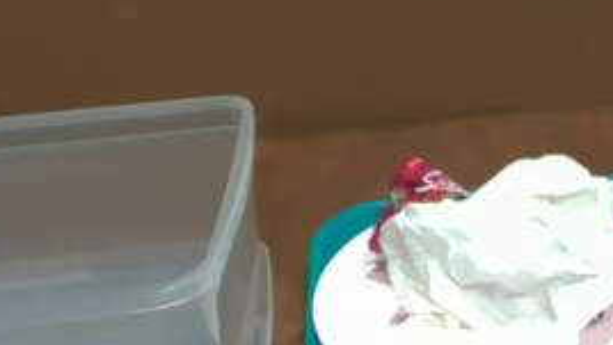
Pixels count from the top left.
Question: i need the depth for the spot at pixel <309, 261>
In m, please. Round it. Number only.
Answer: 0.45

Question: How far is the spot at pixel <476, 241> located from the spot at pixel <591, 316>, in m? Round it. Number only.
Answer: 0.07

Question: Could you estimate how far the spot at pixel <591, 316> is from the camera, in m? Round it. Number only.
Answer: 0.34

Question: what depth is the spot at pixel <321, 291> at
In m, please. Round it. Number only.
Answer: 0.38

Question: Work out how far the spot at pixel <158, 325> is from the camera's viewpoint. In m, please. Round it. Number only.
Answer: 0.25

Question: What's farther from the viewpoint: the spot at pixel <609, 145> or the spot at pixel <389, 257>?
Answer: spot at pixel <609, 145>

